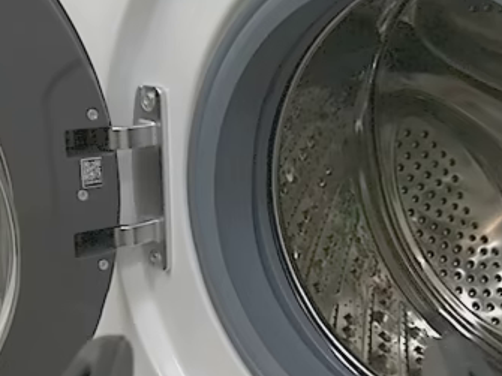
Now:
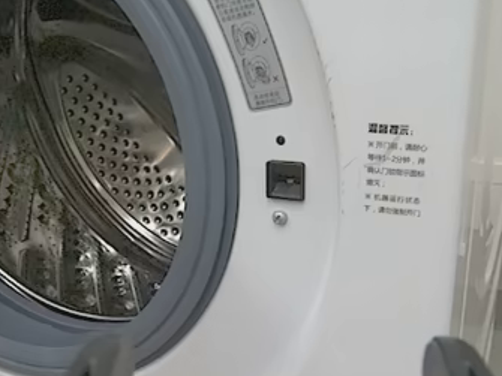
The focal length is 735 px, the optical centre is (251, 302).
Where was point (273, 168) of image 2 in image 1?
out of view
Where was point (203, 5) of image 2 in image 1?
out of view
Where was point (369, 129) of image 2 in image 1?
out of view
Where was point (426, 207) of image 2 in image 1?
out of view
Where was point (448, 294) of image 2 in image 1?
out of view
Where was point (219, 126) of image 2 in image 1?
out of view
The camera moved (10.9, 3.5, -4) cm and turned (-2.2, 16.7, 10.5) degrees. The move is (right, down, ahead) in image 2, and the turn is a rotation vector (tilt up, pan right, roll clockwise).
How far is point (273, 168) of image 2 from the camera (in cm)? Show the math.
In image 1: out of view, so can't triangulate
Depth: about 41.8 cm
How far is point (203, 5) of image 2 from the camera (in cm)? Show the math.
In image 1: out of view, so can't triangulate
Depth: about 39.7 cm
